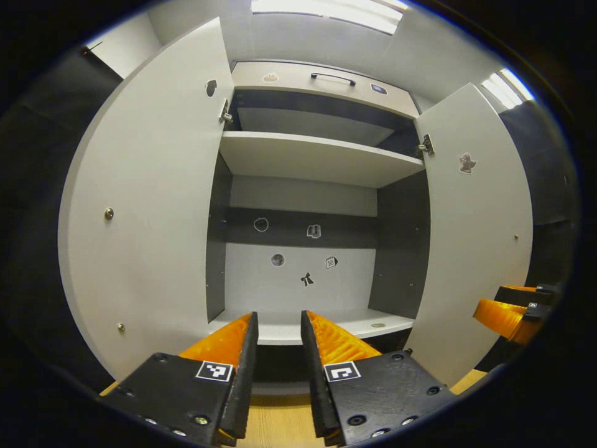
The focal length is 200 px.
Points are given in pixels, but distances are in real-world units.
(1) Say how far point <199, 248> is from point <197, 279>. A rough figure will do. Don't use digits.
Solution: Five centimetres
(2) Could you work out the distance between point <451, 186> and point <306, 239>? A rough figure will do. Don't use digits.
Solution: Thirty-eight centimetres
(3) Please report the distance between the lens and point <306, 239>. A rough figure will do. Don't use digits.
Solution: Fifty-three centimetres
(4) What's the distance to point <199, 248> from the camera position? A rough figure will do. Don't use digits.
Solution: Twenty-five centimetres
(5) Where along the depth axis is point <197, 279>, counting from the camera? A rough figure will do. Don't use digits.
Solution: Twenty-four centimetres
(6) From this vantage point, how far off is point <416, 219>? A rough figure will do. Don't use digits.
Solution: Thirty-nine centimetres
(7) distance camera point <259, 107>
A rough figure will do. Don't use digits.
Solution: Thirty-seven centimetres
